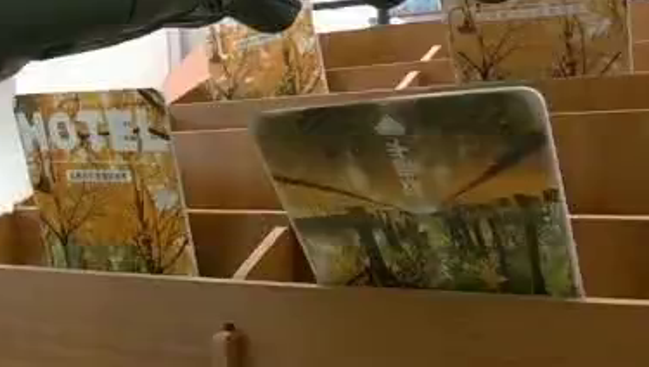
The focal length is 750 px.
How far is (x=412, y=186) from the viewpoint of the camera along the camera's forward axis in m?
0.12

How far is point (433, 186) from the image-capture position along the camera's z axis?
11.8cm

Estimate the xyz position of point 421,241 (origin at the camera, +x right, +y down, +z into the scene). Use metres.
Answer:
(0.017, 0.010, 0.127)

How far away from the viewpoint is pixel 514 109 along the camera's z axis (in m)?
0.10

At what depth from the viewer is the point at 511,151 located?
10.8 cm

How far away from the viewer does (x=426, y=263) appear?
0.13m

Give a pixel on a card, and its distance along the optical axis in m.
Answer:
(421, 196), 0.120 m

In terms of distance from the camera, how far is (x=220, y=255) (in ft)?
0.58

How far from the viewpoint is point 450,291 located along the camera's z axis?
129mm

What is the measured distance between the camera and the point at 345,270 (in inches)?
5.45
